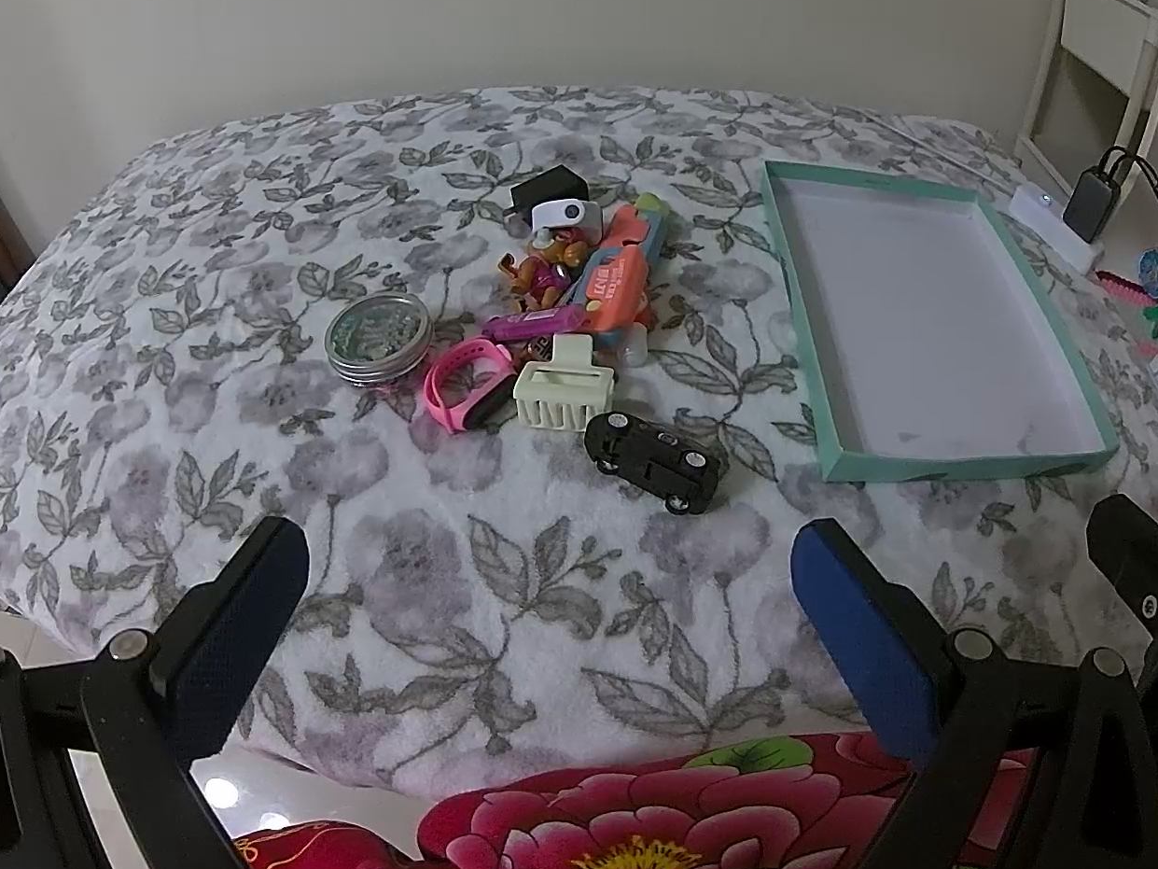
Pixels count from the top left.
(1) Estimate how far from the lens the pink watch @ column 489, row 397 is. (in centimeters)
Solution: approx. 32.7 centimeters
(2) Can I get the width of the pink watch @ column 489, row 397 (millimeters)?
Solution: approx. 62 millimeters
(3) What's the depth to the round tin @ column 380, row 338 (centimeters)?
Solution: approx. 35.0 centimeters
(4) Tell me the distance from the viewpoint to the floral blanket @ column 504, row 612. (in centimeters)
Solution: approx. 25.5 centimeters
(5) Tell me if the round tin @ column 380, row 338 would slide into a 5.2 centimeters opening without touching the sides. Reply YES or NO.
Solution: NO
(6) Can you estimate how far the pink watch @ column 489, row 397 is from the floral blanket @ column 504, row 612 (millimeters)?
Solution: approx. 123 millimeters
